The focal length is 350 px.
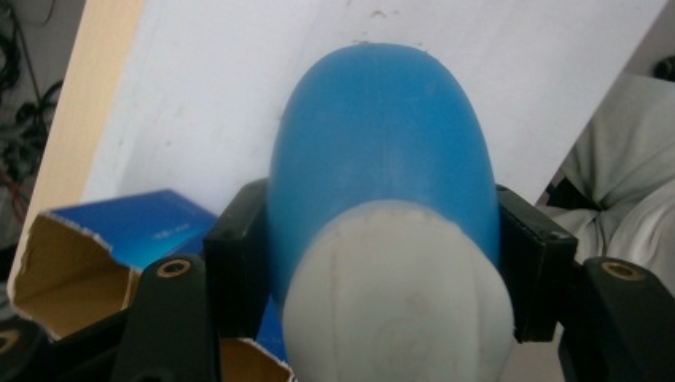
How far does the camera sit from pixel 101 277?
14.83 inches

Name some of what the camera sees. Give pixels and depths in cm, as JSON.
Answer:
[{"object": "blue bottle", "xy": [381, 150], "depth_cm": 7.5}, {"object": "white cap", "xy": [398, 300], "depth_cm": 5.3}]

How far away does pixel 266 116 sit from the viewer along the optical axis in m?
0.401

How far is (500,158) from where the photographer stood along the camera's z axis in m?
0.364

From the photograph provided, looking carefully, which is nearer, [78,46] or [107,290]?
[107,290]

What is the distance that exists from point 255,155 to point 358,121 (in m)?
0.347

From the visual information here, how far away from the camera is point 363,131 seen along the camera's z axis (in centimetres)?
7.8

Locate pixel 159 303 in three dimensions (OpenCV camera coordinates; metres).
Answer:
(-0.032, 0.020, 0.061)

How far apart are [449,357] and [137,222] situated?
0.349 m

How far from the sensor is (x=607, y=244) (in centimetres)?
47.5

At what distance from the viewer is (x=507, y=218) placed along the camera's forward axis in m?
0.080

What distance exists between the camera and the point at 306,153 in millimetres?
80

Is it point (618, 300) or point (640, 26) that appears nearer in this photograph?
point (618, 300)

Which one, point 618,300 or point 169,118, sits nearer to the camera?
point 618,300

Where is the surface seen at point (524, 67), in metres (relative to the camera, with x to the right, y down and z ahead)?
(0.189, -0.125, 0.347)

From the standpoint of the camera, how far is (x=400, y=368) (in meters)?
0.053

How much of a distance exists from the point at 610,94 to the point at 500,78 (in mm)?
211

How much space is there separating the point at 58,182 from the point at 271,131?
32.9 centimetres
